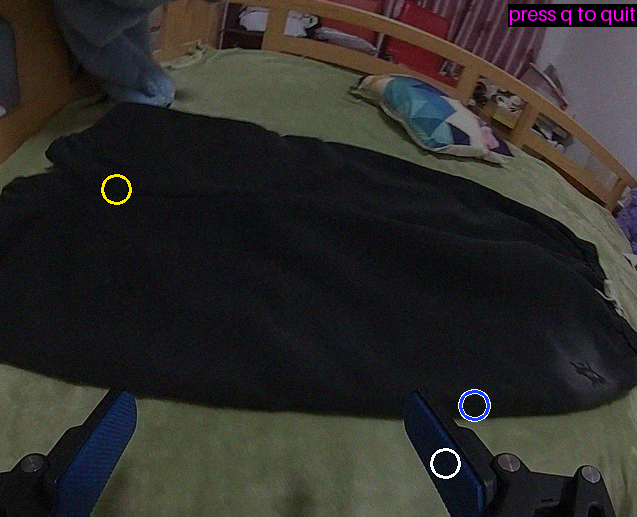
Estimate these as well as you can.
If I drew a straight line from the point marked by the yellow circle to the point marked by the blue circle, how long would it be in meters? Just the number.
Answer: 0.374
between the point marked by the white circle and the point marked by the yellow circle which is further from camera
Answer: point marked by the yellow circle
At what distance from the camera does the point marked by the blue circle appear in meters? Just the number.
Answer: 0.227
